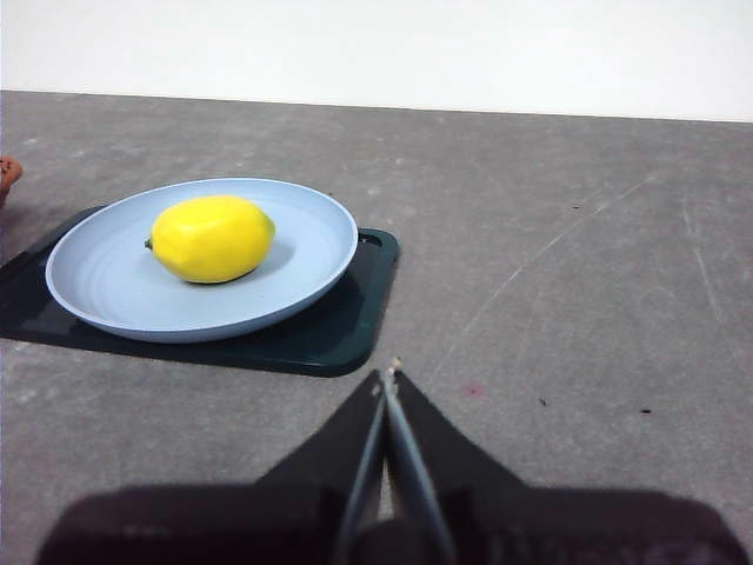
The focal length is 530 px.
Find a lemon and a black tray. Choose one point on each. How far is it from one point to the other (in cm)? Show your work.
Lemon: at (213, 239), depth ≈ 32.5 cm
Black tray: at (342, 331), depth ≈ 32.3 cm
Gap across the image ≈ 9.7 cm
Depth gap = 32.5 − 32.3 = 0.2 cm
Distance = √(gap across the image² + depth gap²) = √(9.7² + 0.2²) = 9.7 cm
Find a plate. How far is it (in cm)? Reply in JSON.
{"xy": [319, 241], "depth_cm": 39.3}
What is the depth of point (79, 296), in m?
0.328
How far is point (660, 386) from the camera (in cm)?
29.4
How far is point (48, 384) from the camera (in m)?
0.292
